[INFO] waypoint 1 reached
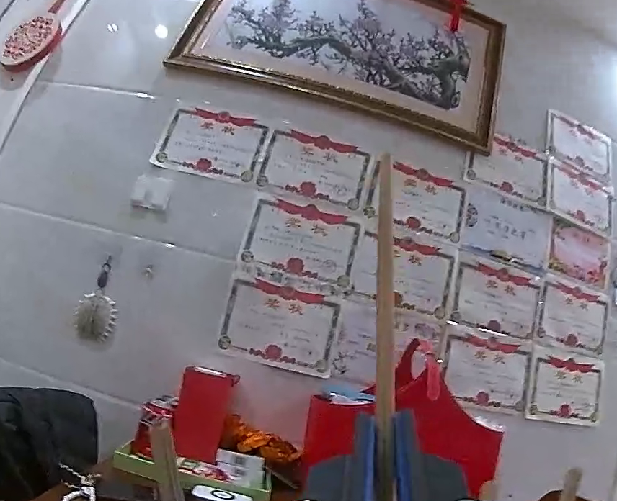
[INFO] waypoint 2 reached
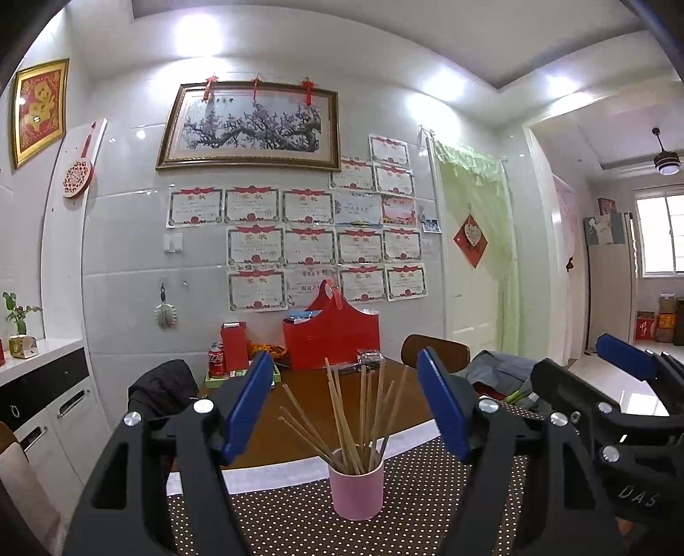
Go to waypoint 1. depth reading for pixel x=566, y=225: 116.1 centimetres.
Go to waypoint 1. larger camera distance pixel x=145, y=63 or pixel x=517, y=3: Pixel x=517, y=3.
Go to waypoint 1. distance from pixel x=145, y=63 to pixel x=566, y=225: 132.2 centimetres.
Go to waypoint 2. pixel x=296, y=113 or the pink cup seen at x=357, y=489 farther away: Pixel x=296, y=113.
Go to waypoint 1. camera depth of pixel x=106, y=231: 103.4 centimetres.
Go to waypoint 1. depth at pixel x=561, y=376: 104.6 centimetres.
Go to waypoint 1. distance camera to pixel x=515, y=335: 106.3 centimetres.
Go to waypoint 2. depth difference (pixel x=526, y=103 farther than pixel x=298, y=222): 19.8 centimetres.
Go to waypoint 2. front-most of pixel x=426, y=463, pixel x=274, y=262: Pixel x=426, y=463.
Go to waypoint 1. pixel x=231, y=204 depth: 107.9 centimetres.
